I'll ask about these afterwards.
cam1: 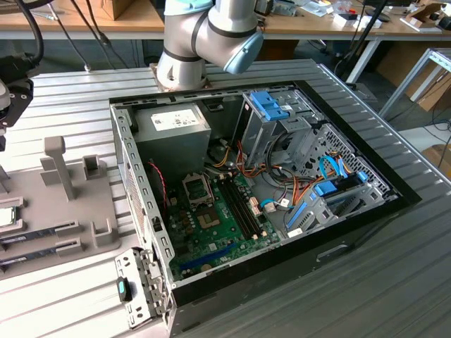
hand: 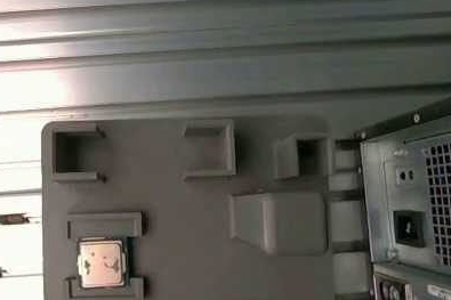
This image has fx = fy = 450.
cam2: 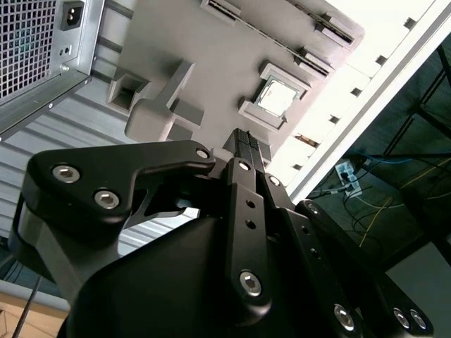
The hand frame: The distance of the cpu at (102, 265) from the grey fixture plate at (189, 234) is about three inches.
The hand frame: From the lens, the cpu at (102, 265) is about thirteen inches away.
